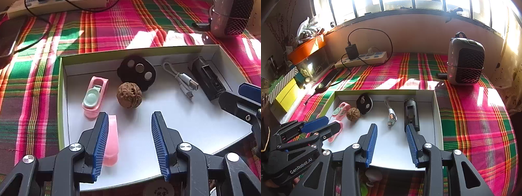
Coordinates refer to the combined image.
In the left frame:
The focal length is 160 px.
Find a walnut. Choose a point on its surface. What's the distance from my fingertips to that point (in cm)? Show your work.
Where the fingertips would meet: at (129, 117), depth ≈ 13.1 cm
Walnut: at (129, 95), depth ≈ 16.4 cm
Forward = object depth - fingertip depth = 16.4 - 13.1 = 3.3 cm
Right of the fingertips ≈ 0.0 cm
Down from the fingertips ≈ -1.5 cm
Total distance = √(forward² + right² + down²) = √(3.3² + 0.0² + (-1.5)²) = 3.6 cm
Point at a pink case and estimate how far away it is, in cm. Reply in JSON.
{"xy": [94, 96], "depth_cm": 15.9}
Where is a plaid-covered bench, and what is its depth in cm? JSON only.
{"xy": [7, 107], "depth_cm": 16.0}
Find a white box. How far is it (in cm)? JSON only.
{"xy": [217, 55], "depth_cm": 23.6}
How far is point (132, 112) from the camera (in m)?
0.176
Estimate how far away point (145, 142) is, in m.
0.154
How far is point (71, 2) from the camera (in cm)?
31.3
